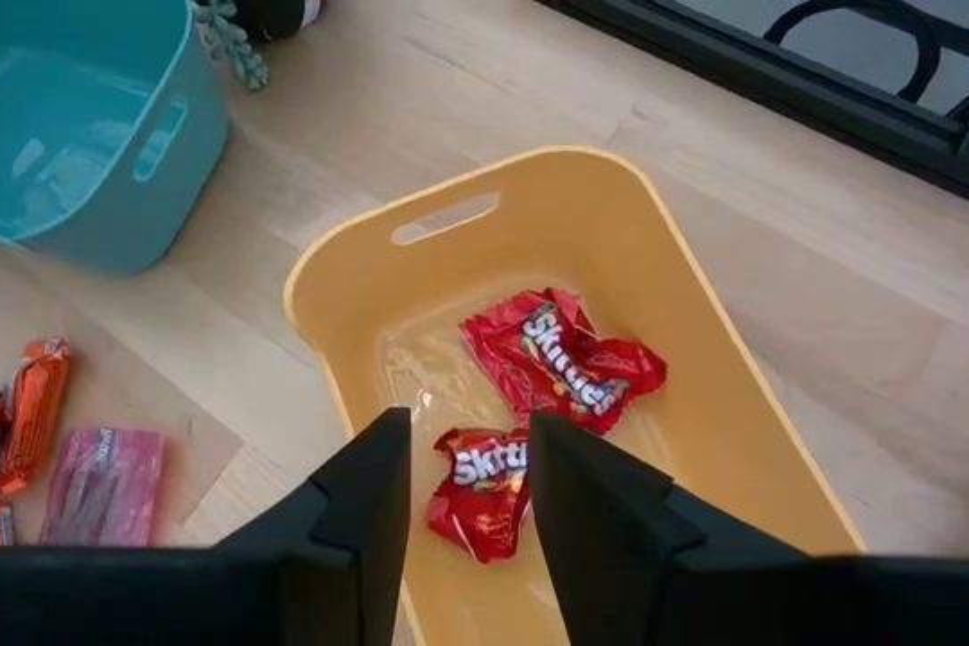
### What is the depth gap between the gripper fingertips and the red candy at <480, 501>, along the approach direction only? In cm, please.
11

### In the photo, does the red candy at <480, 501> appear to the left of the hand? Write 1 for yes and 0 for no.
0

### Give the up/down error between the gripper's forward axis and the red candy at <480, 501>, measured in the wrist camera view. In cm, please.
10 down

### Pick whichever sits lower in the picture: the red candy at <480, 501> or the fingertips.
the red candy at <480, 501>

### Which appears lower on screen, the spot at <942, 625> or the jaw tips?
the spot at <942, 625>

